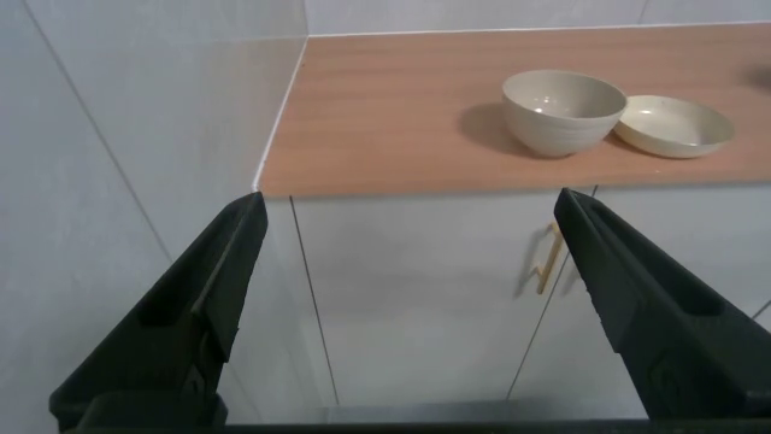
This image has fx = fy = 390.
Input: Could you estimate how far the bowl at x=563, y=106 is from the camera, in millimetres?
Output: 536
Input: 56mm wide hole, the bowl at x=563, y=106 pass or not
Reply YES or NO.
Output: NO
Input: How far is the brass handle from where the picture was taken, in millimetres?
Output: 594
